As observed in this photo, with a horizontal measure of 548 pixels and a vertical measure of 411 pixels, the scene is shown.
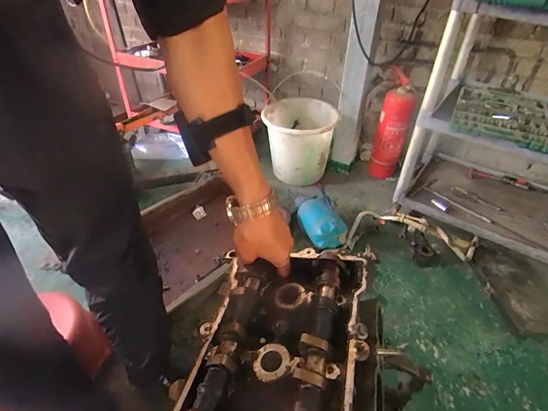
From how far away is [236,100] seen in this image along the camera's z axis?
35.0 cm

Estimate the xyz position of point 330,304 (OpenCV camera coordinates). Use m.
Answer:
(0.067, 0.118, 0.371)

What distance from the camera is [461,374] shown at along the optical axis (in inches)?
32.47

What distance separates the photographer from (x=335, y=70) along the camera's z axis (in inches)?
53.41

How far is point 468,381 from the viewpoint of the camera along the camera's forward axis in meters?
0.809

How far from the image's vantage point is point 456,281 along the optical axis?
1.073 m

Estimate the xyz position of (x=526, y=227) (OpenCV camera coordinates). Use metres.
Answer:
(0.893, 0.077, 1.083)

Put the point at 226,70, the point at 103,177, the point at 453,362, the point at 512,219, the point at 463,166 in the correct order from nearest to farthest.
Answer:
1. the point at 226,70
2. the point at 103,177
3. the point at 453,362
4. the point at 512,219
5. the point at 463,166

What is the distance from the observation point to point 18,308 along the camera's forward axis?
49.6 cm

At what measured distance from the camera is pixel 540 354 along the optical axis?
85.3 centimetres

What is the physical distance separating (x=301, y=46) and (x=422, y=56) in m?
0.535

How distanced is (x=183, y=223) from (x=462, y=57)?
4.043ft

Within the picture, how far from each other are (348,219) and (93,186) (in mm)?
1063

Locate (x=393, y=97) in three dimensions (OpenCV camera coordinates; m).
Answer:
(0.493, -0.448, 1.290)

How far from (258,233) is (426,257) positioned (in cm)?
91.5

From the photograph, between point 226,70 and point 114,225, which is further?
point 114,225

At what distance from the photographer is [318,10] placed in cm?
134.4

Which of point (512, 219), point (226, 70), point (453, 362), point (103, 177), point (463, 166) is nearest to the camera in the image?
point (226, 70)

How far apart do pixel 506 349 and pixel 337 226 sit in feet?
1.942

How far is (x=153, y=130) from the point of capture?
1.744 m

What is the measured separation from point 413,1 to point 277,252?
1266 millimetres

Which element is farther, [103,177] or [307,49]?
[307,49]

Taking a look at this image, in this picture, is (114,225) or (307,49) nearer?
(114,225)
